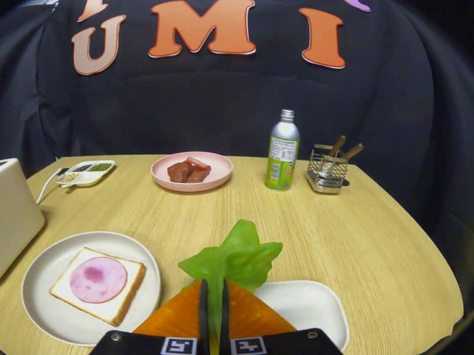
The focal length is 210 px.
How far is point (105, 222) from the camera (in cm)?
36.5
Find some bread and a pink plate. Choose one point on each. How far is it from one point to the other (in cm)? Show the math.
Bread: pixel (108, 311), depth ≈ 17.3 cm
Pink plate: pixel (213, 160), depth ≈ 60.7 cm
Gap in the image plane ≈ 28.6 cm
Depth gap = 60.7 − 17.3 = 43.4 cm
Straight-line distance = √(gap in the image plane² + depth gap²) = √(28.6² + 43.4²) = 52.0 cm
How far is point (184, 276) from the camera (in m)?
0.26
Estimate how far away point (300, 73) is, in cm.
54.3
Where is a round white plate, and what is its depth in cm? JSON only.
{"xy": [71, 325], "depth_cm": 15.2}
